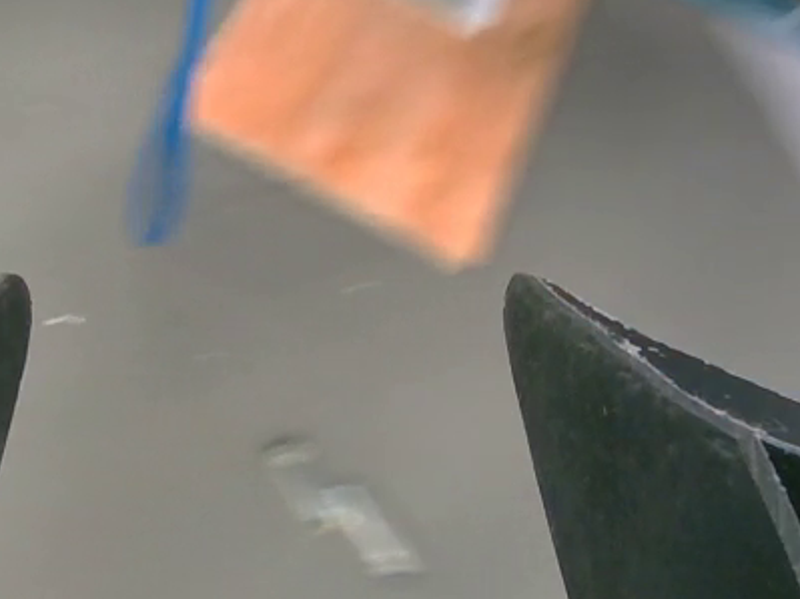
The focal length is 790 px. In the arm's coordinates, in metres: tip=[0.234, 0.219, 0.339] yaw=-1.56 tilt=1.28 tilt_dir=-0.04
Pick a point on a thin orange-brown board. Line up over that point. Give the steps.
Thin orange-brown board: at (337, 81)
Going straight down, the gripper lands at: (177, 448)
Gap right in the picture ≈ 0.098 m
Gap up in the picture ≈ 0.244 m
Picture right, in the arm's axes = (cos(yaw), sin(yaw)) = (cos(-1.56), sin(-1.56)) = (0.011, -1.000)
Picture up, in the arm's axes = (-sin(yaw), cos(yaw)) = (1.000, 0.011)
Move = gap right * picture right + gap up * picture up = 0.098 * (0.011, -1.000) + 0.244 * (1.000, 0.011) = (0.245, -0.095) m
New position = tip + move = (0.234, 0.219) + (0.245, -0.095) = (0.479, 0.124) m
Length of the move = sqrt(0.245^2 + (-0.095)^2) = 0.263 m
Already lined up (within 0.02 m)? 0.263 >= 0.02, so no
